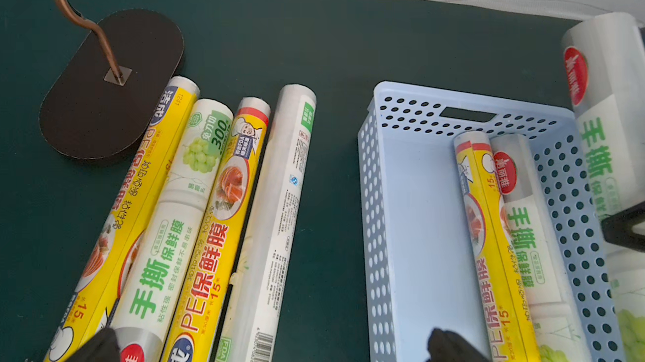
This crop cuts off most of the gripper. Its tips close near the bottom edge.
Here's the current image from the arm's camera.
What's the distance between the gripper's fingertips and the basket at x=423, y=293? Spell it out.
Twelve inches.
